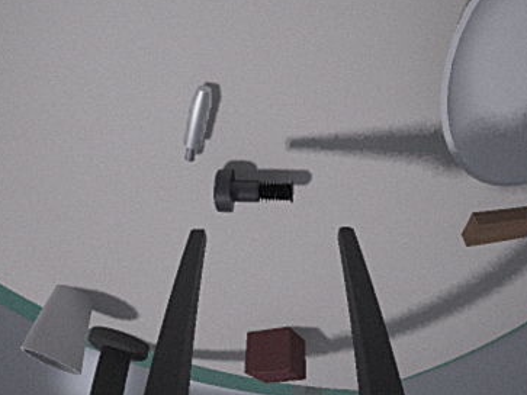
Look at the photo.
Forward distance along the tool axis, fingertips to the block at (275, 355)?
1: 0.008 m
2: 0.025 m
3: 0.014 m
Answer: 2
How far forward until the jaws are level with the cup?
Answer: 0.010 m
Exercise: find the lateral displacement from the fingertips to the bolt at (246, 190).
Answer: left 0.013 m
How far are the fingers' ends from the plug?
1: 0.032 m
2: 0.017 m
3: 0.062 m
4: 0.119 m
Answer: 3
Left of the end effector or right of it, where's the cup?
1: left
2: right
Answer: 1
